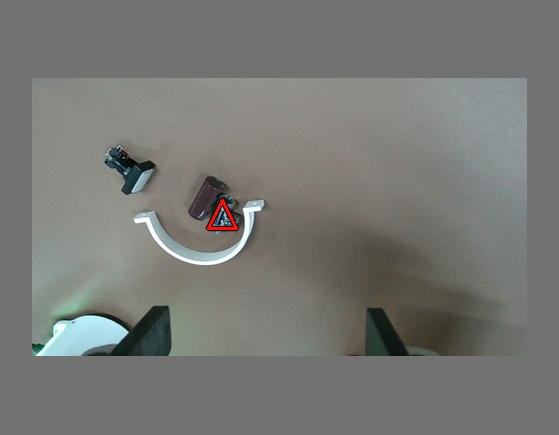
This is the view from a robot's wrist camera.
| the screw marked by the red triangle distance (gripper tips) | 331 mm. |
